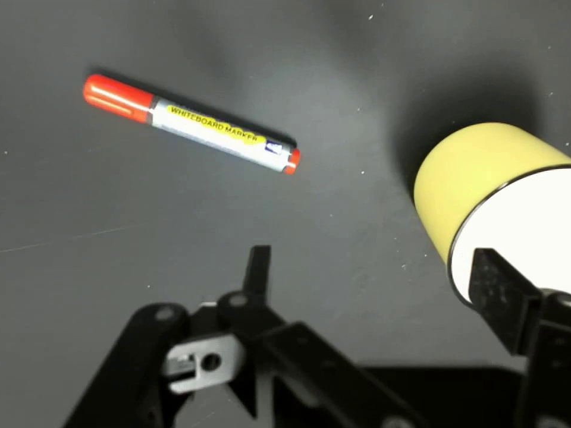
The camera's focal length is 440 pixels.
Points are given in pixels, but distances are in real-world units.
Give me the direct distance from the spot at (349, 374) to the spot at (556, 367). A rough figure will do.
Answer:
About 41 mm apart.
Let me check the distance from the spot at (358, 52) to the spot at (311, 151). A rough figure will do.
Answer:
Roughly 67 mm.
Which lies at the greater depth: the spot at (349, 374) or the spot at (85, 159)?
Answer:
The spot at (85, 159), it's more distant.
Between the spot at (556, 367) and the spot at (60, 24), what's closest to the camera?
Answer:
Should be the spot at (556, 367).
